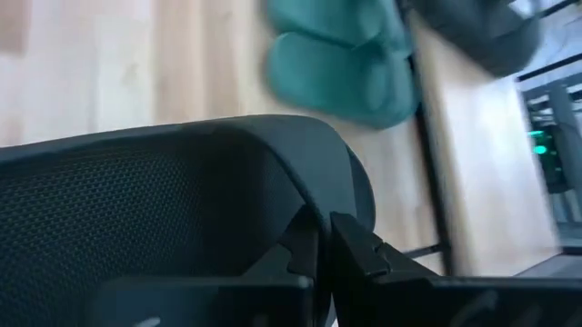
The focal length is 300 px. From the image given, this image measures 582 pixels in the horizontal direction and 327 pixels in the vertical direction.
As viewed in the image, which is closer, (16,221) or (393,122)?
(16,221)

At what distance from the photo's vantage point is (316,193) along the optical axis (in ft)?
0.315

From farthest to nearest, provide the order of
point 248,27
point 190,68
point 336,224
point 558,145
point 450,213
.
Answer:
point 558,145 → point 248,27 → point 190,68 → point 450,213 → point 336,224

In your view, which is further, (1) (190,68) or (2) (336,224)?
(1) (190,68)

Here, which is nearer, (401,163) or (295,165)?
(295,165)

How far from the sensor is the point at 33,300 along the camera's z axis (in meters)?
0.105

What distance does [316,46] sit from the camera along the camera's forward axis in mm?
353

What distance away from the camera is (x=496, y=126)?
0.302m

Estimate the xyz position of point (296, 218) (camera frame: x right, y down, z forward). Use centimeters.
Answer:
(0.1, 1.6, 9.1)

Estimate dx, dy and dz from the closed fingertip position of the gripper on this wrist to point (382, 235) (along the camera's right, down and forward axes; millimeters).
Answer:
(109, 75, 283)

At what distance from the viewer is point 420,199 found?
0.460m

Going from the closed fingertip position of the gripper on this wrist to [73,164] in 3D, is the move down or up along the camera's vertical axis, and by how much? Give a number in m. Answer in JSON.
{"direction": "up", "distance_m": 0.019}

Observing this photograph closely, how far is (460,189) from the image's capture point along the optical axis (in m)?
0.238

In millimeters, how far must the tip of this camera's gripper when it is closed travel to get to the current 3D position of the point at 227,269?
58

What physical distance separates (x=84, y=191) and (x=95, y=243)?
0.069 ft

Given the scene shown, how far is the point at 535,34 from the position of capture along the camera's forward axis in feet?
0.924

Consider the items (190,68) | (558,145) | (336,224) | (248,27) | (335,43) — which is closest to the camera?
(336,224)

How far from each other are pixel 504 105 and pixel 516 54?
0.060 m

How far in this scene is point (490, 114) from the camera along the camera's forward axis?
29.8 cm

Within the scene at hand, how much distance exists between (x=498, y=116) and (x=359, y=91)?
0.515 feet

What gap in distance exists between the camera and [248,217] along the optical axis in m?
0.141

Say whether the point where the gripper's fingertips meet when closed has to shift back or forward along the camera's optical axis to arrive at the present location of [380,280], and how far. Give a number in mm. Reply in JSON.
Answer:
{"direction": "back", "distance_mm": 53}

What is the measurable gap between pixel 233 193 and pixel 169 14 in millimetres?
237

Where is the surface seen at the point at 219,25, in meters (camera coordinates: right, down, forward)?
(-0.078, -0.150, 0.317)

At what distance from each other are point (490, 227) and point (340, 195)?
0.209 metres

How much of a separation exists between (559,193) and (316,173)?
307.8 centimetres

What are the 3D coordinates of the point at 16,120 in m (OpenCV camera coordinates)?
(-0.194, -0.032, 0.207)
